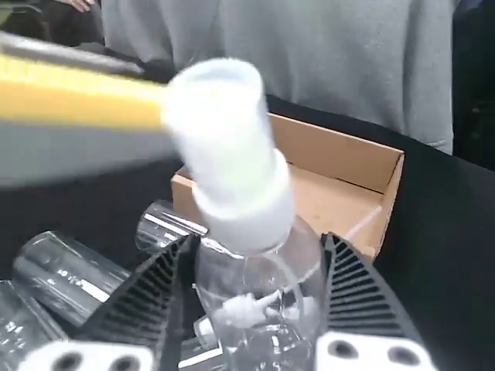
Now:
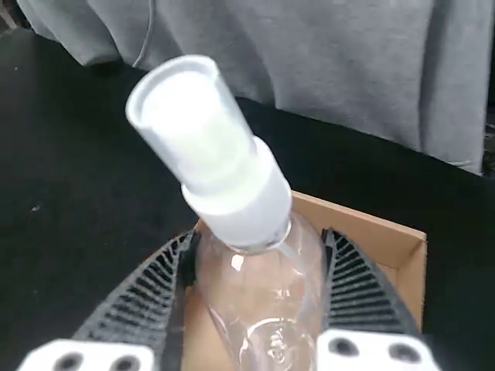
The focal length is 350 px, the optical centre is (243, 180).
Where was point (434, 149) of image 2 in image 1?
[416, 133]
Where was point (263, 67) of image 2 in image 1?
[286, 67]
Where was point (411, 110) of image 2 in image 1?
[398, 98]
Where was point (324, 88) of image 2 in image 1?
[332, 81]
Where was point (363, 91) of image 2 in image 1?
[361, 83]
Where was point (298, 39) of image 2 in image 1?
[316, 40]
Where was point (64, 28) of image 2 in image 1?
[140, 34]
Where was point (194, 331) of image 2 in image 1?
hidden
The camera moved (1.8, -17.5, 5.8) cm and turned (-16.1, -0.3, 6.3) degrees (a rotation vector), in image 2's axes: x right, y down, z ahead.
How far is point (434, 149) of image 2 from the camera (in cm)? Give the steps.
Same point in image 1: (416, 133)
Lens distortion: small
With the camera's turn undone = (416, 133) rotated by (16.1, 0.3, -6.3) degrees = (422, 4)
Shift in y = 4 - 149 = -145 px
Pixels from centre = 4 - 180 = -176 px
Depth = (focal length · move down - pixels from centre · move ahead) / shift = (350 · (-17.5) - (-176) · 5.8) / (-145) = (-6125 - (-1020.8)) / (-145) = -5104.2 / (-145) = 35.2 cm
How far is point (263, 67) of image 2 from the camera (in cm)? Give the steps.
Same point in image 1: (286, 67)
Lens distortion: small
With the camera's turn undone = (286, 67) rotated by (16.1, 0.3, -6.3) degrees = (274, -61)
Shift in y = -61 - 67 = -128 px
Pixels from centre = -61 - 180 = -241 px
Depth = (focal length · move down - pixels from centre · move ahead) / shift = (350 · (-17.5) - (-241) · 5.8) / (-128) = (-6125 - (-1397.8)) / (-128) = -4727.2 / (-128) = 36.9 cm
